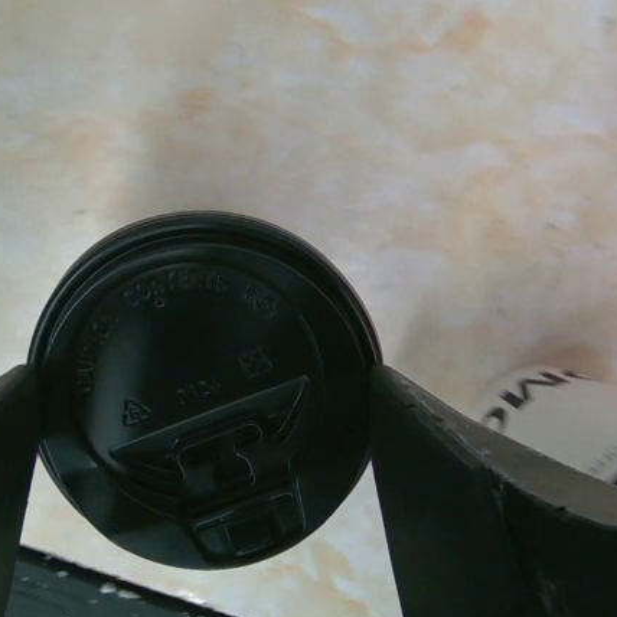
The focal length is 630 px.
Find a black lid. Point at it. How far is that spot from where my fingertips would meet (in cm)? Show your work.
Where the fingertips would meet: at (205, 377), depth ≈ 14.9 cm
Black lid: at (206, 348), depth ≈ 14.5 cm
Ahead = object depth - fingertip depth = 14.5 - 14.9 = -0.4 cm
Right of the fingertips ≈ 0.0 cm
Down from the fingertips ≈ -0.7 cm
Total distance = √(ahead² + right² + down²) = √((-0.4)² + 0.0² + (-0.7)²) = 0.8 cm
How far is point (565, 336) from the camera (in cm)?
27.5
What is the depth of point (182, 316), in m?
0.14
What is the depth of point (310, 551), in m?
0.29
